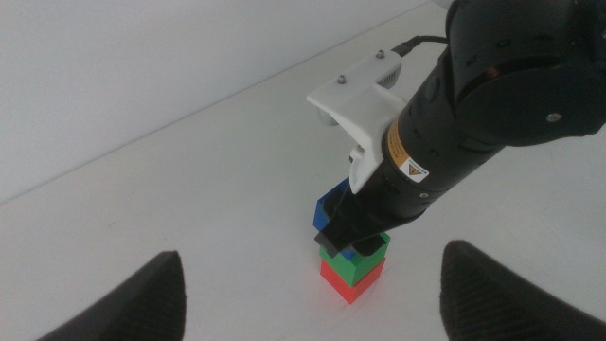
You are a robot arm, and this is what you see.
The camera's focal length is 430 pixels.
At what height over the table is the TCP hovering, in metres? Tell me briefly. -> The tips are 0.370 m up.
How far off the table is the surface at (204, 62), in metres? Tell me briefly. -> Its height is 0.102 m.
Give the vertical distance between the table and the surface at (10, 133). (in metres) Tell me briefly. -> It's 0.117 m up.
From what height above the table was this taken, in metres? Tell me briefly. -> The camera is at 0.480 m.
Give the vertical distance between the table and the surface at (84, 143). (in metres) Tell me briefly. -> Its height is 0.059 m.
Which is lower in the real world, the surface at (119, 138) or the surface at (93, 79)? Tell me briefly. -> The surface at (119, 138) is lower.
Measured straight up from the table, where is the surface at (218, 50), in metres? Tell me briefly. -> It's 0.111 m up.
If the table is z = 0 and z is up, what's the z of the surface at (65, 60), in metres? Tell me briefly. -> Its height is 0.179 m.
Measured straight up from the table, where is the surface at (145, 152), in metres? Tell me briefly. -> Its height is 0.000 m.
